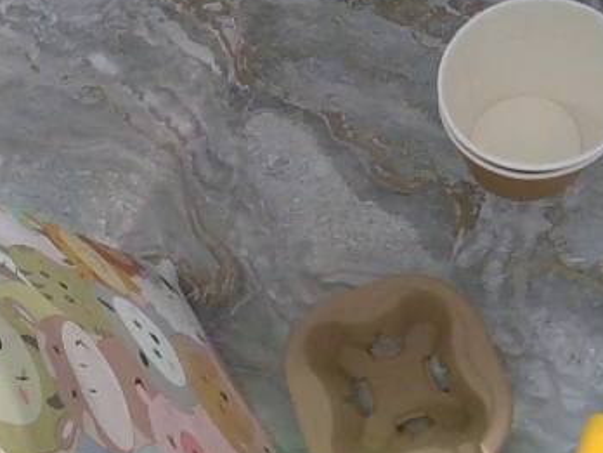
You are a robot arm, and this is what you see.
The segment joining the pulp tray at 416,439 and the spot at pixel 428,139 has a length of eighteen centimetres.
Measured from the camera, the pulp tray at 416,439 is thirty-seven centimetres away.
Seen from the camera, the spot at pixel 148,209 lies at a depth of forty-seven centimetres.
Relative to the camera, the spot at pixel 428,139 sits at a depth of forty-four centimetres.
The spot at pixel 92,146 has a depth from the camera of fifty centimetres.
